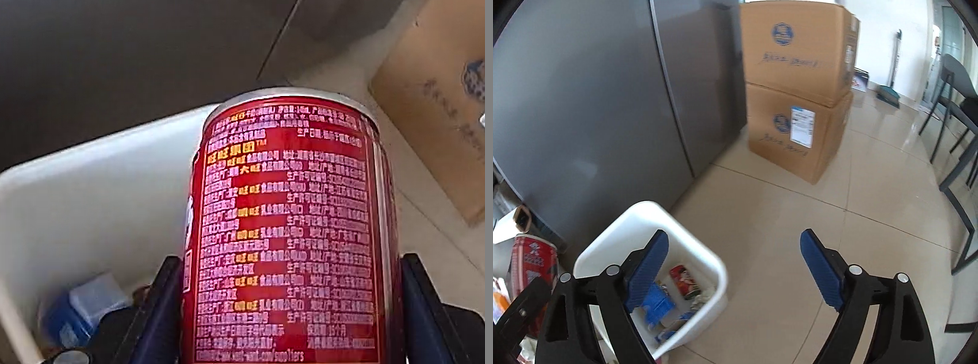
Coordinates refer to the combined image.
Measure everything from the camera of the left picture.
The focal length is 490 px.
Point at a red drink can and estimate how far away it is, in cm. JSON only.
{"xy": [295, 298], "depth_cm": 8.7}
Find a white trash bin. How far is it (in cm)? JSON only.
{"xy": [25, 211], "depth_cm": 26.1}
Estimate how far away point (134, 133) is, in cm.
30.1
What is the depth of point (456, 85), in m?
0.74
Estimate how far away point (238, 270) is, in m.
0.09
